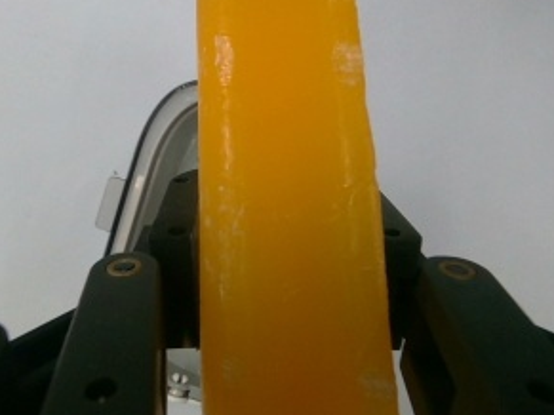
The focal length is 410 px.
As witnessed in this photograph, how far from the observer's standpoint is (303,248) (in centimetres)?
7.3

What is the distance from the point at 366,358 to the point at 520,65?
224 mm

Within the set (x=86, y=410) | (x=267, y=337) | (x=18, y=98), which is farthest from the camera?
(x=18, y=98)

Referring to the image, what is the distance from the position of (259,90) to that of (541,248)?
200 millimetres

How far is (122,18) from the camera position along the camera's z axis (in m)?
0.229

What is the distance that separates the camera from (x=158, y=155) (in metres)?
0.171

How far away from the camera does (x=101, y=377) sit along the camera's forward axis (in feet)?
0.168

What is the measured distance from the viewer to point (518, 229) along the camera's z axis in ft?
0.721

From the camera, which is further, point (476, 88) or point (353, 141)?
point (476, 88)

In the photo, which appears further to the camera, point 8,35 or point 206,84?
point 8,35

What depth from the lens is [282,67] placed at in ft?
0.262

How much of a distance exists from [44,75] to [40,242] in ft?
0.309

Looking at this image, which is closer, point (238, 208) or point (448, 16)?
point (238, 208)

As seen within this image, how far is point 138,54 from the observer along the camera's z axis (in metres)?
0.226

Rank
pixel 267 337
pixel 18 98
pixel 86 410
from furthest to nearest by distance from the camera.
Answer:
1. pixel 18 98
2. pixel 267 337
3. pixel 86 410

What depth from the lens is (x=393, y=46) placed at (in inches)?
9.13

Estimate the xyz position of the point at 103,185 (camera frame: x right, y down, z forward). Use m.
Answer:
(-0.092, -0.012, 0.213)

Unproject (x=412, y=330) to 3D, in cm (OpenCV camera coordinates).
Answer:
(2.6, 2.4, 8.2)

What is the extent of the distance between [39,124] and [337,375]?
216 millimetres

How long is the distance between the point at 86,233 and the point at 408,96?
0.185 metres

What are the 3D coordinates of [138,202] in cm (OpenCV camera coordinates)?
(-5.2, -0.2, 15.1)

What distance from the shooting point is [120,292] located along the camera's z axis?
67mm

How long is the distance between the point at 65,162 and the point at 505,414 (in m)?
0.221
